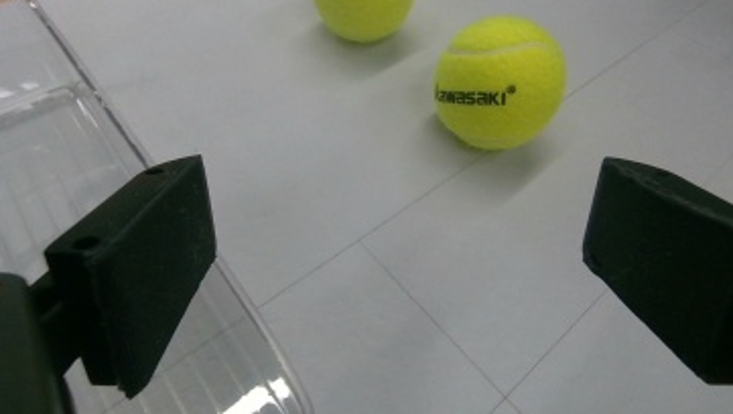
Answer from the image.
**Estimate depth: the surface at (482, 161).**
~24.2 cm

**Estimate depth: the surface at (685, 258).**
~7.1 cm

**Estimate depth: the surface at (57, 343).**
~6.3 cm

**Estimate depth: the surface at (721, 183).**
~24.3 cm

